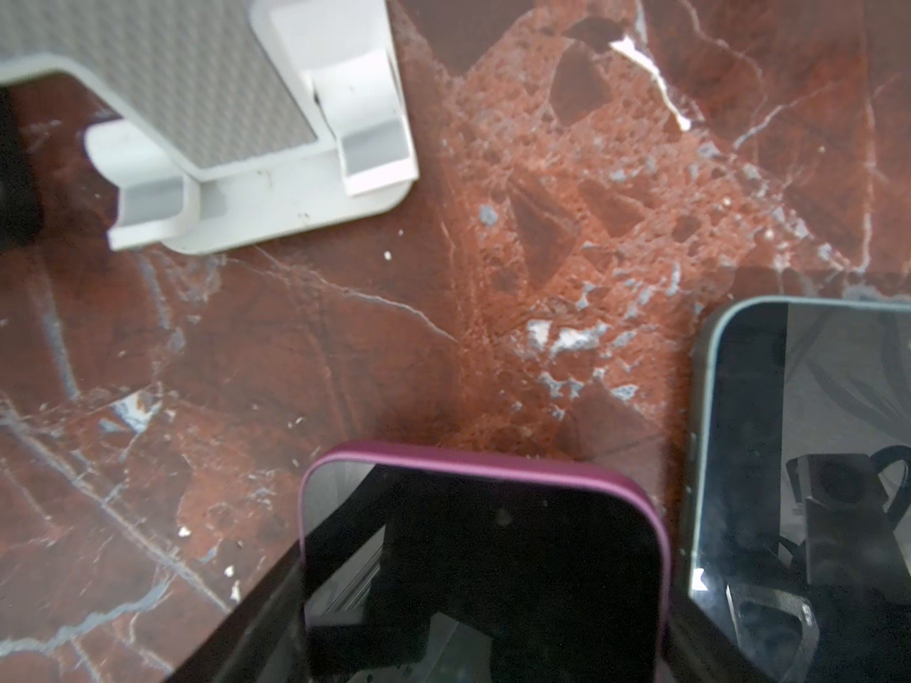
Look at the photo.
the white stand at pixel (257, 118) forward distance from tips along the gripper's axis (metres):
0.024
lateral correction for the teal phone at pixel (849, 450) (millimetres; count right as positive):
85
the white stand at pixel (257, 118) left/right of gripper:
left
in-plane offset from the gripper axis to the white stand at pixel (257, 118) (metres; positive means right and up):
[-0.041, 0.090]
